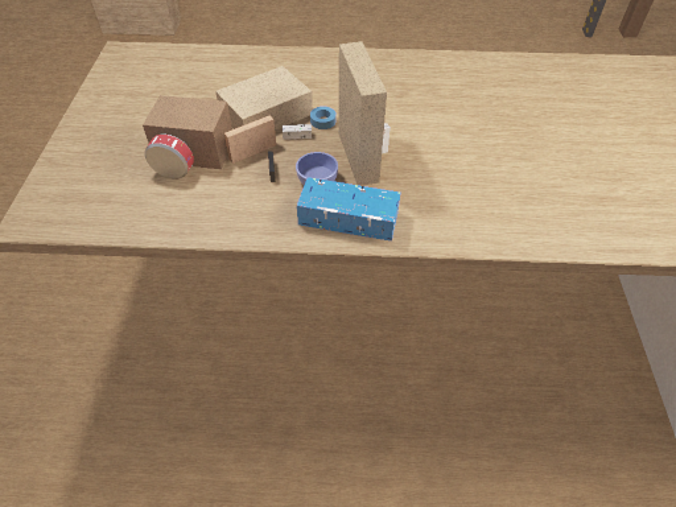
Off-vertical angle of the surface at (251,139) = 0 degrees
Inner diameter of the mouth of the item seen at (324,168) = 7.3 centimeters
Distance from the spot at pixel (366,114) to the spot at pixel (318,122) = 24.1 centimeters
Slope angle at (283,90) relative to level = 0 degrees
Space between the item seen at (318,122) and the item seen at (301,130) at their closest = 1.7 centimeters
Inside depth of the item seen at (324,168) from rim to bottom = 2.8 centimeters
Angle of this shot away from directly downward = 39 degrees
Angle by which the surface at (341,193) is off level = 0 degrees
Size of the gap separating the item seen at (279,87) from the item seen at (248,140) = 2.7 centimeters
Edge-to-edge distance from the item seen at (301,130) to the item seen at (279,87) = 1.8 centimeters
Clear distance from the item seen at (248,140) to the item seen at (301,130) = 2.0 centimeters
